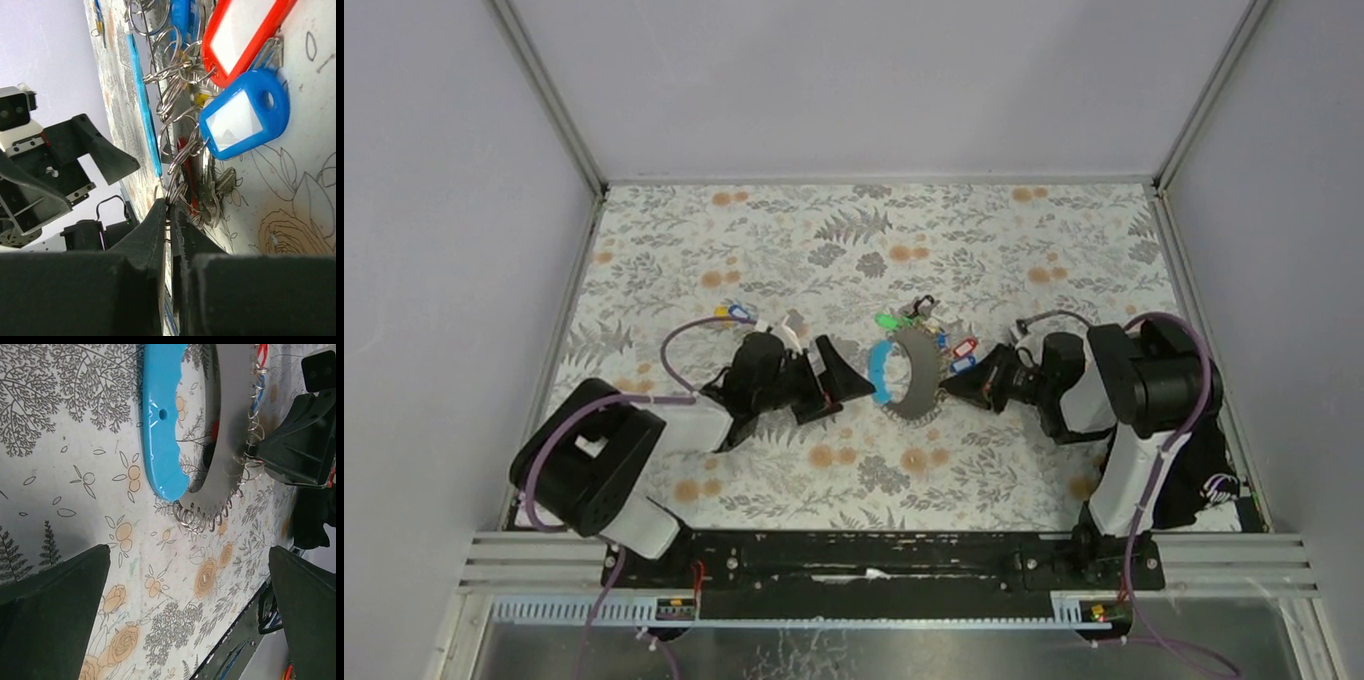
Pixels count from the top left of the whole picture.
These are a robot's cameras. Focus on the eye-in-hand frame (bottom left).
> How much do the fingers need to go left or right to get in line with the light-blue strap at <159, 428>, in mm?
17 to the left
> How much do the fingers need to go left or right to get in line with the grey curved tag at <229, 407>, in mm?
34 to the right
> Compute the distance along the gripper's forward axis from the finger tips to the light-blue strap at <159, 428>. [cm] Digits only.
6.7
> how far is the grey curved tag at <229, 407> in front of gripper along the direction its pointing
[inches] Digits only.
5.3
